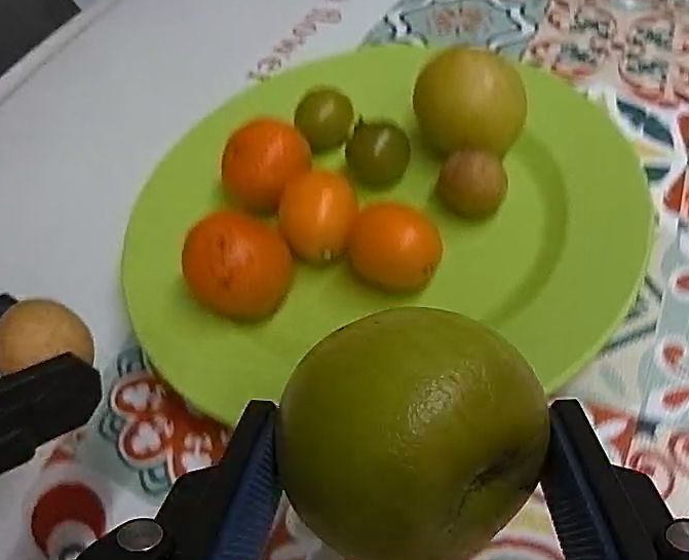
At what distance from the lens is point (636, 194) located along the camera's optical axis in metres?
0.23

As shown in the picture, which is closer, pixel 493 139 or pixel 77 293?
pixel 493 139

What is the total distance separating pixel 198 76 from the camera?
0.38m

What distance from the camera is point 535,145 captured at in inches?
10.46

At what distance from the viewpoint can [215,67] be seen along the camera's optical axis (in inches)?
15.00

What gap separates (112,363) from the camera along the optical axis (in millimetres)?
250

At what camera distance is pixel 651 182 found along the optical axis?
0.26 metres

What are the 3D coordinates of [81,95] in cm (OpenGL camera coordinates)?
(-18.4, 12.4, -39.8)

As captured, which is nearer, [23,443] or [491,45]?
[23,443]

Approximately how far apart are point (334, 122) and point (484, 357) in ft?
0.68

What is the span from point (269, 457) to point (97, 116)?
333mm

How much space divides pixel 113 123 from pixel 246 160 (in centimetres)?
15.7

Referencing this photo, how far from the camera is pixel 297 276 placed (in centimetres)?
25.2

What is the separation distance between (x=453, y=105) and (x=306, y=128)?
7.2cm

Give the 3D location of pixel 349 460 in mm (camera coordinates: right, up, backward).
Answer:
(0, -28, -95)

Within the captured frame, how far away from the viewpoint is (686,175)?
0.25m

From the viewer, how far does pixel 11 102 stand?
419 millimetres

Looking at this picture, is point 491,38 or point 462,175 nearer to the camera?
point 462,175

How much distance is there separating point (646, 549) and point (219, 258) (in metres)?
0.18

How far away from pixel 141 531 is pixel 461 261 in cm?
18.5

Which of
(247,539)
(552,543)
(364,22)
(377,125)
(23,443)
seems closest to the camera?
(247,539)

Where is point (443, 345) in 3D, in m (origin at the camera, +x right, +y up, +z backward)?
(0.015, -0.010, -0.097)

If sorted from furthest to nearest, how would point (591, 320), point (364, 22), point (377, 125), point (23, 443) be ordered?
point (364, 22), point (377, 125), point (591, 320), point (23, 443)
